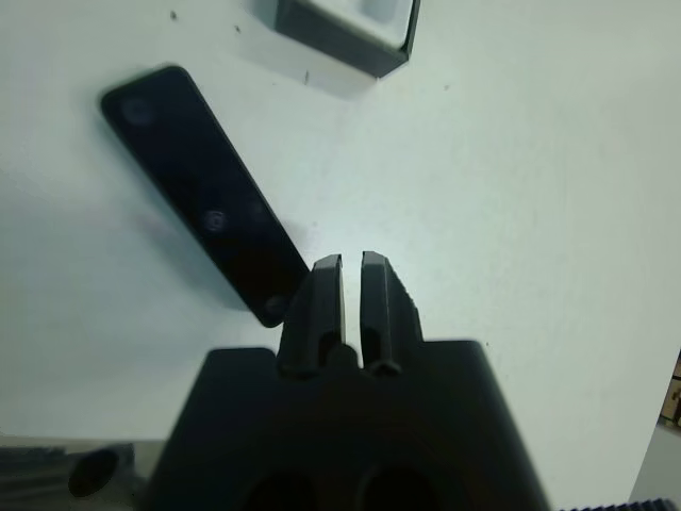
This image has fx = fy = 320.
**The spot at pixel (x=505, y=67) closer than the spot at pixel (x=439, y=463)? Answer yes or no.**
no

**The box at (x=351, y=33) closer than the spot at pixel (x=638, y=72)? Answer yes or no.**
yes

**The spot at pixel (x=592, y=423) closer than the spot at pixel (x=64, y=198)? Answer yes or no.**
no

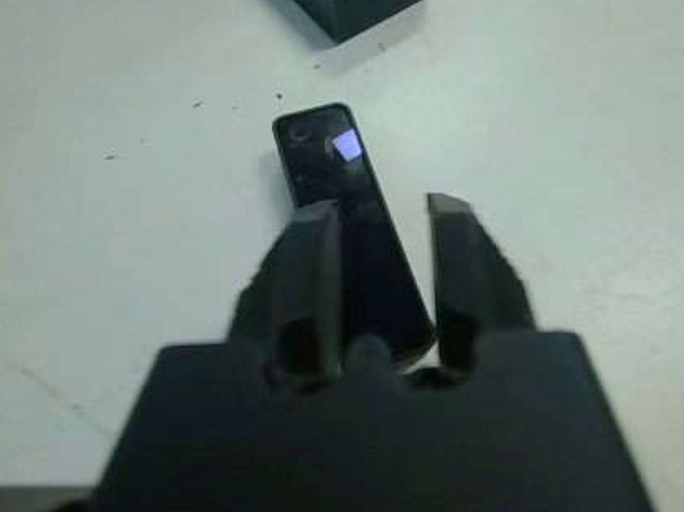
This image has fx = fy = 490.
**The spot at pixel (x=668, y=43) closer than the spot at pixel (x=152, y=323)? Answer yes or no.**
no

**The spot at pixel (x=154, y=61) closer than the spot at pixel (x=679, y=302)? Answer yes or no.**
no

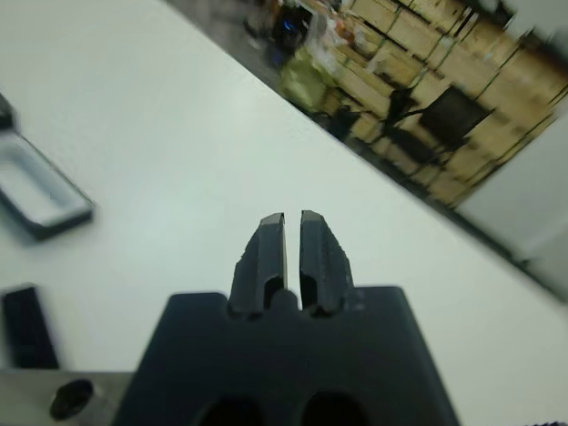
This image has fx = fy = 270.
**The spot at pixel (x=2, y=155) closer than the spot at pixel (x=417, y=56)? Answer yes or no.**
yes

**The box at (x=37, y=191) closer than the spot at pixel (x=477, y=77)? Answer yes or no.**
yes

